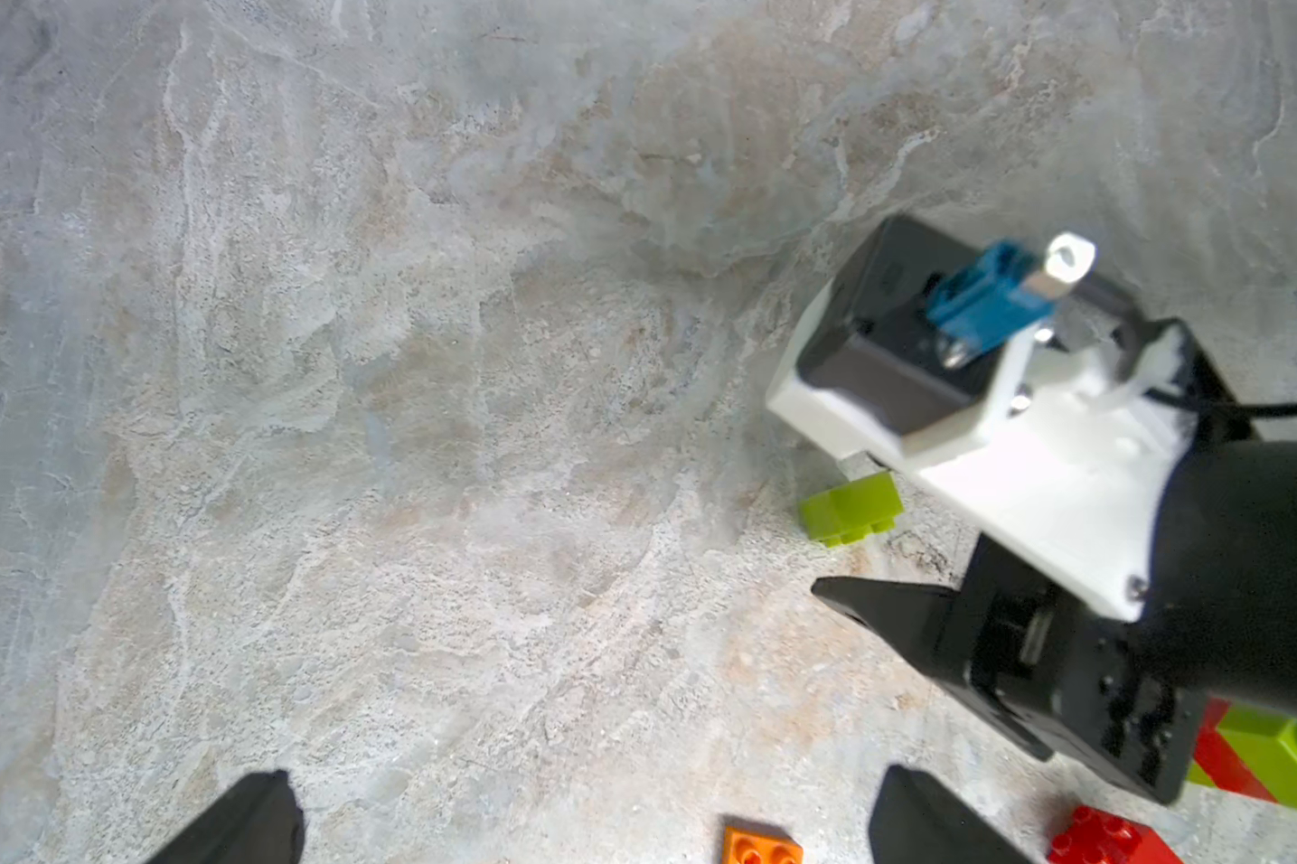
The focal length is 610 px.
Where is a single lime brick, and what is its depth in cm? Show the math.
Location: (851, 507)
Endpoints: (804, 528), (899, 495)
Size in pixels = sqrt((899 - 804)^2 + (528 - 495)^2) = 101 px
Physical size: about 4.4 cm
Depth = focal length * physical size / size in pixels = 610 * 4.4 / 101 = 26.6 cm
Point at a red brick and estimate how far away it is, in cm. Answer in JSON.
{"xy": [1117, 859], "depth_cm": 25.2}
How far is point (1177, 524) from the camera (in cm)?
14.5
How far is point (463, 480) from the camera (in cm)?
28.7
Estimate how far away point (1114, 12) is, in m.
0.387
